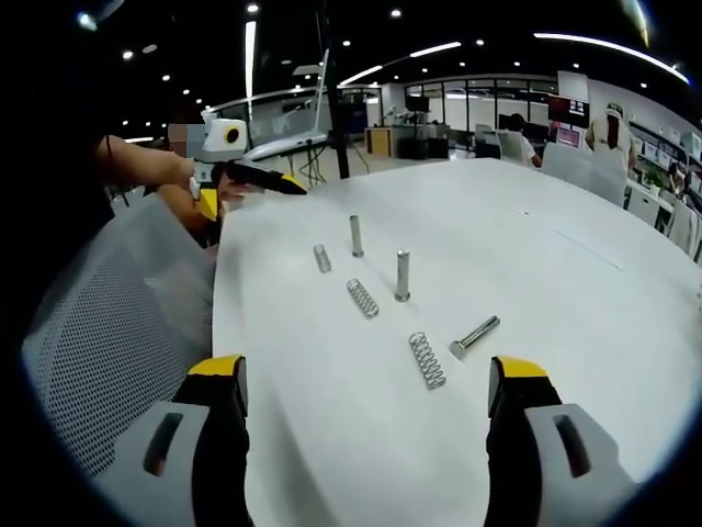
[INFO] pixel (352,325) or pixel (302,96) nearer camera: pixel (352,325)
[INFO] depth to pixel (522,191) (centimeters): 56
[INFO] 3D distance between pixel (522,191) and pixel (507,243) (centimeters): 38
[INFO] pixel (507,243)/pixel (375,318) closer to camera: pixel (375,318)
